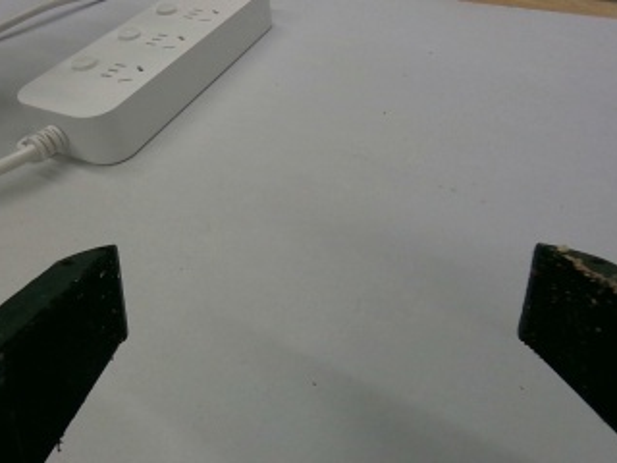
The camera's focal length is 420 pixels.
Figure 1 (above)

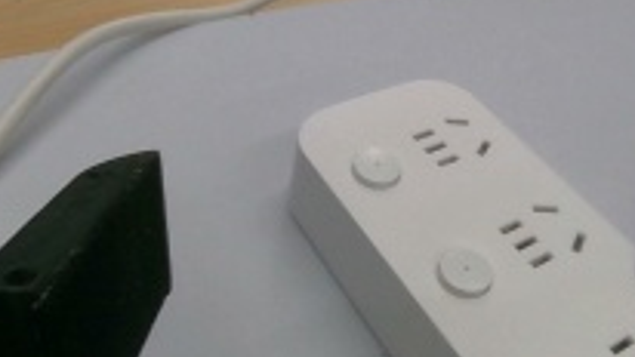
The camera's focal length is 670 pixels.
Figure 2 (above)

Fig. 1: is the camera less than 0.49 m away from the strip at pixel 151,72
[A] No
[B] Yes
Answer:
[B] Yes
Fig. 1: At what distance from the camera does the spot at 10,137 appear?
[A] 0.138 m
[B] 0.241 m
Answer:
[B] 0.241 m
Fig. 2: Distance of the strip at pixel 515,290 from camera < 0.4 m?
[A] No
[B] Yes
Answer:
[B] Yes
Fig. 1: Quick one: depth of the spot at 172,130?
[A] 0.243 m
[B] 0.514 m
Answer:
[A] 0.243 m
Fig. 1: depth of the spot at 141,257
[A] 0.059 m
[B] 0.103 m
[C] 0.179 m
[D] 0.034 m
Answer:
[C] 0.179 m
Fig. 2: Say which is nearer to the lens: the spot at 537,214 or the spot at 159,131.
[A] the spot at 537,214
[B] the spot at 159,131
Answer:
[A] the spot at 537,214
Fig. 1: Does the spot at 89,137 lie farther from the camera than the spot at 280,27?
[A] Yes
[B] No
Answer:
[B] No
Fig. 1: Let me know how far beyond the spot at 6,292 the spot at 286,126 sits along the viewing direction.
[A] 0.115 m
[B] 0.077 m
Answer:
[B] 0.077 m
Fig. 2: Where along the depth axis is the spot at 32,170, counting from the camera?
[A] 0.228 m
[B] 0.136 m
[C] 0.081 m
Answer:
[A] 0.228 m
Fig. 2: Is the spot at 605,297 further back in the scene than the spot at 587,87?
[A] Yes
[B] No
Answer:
[B] No
